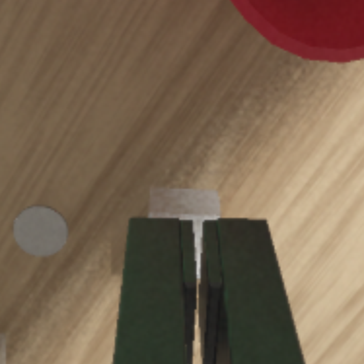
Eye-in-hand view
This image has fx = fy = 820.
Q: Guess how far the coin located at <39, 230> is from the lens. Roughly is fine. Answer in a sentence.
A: In this image, the depth of the coin located at <39, 230> is roughly 323 mm.
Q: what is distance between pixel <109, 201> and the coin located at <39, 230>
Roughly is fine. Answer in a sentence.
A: As the crow flies, pixel <109, 201> to the coin located at <39, 230> is 30 mm.
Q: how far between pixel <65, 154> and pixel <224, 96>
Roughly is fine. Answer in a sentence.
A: Measured point to point, pixel <65, 154> and pixel <224, 96> are 65 mm apart.
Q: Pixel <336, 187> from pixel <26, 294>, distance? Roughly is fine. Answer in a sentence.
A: Pixel <26, 294> lies at a distance from pixel <336, 187> of about 132 mm.
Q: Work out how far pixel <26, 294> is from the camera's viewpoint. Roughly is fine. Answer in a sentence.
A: The distance from the camera to pixel <26, 294> is 336 mm.
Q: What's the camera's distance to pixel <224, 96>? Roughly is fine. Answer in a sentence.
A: The photo places pixel <224, 96> at a depth of 306 mm.
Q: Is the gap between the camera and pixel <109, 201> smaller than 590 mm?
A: Yes
